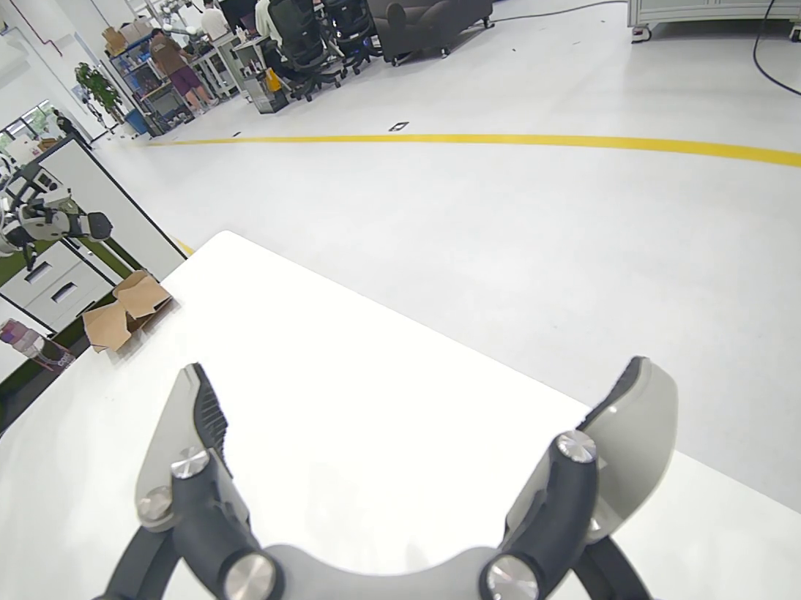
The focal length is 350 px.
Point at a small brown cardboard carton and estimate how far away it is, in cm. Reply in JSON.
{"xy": [140, 295], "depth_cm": 58.4}
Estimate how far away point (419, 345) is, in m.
0.365
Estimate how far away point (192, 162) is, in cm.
288.2
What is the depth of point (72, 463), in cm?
45.2
